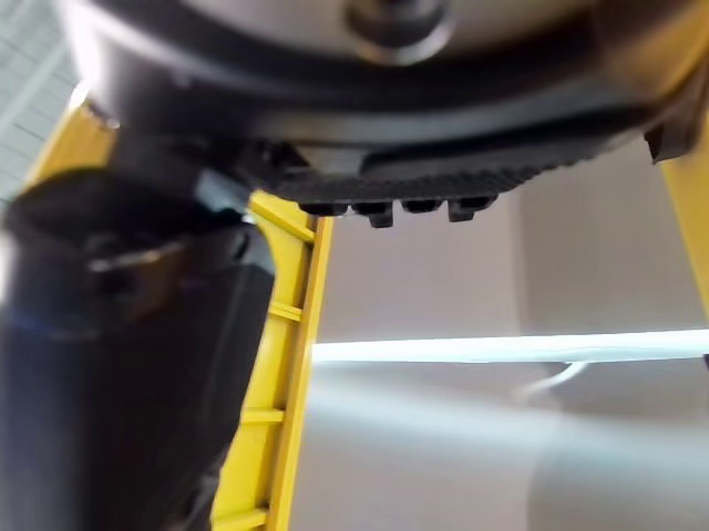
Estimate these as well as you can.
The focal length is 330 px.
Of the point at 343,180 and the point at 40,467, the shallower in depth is the point at 40,467.
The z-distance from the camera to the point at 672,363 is six hundred fifty-one millimetres.
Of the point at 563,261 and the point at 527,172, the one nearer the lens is the point at 527,172.
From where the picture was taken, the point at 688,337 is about six hundred fifty millimetres away.
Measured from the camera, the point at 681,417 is six hundred sixteen millimetres away.
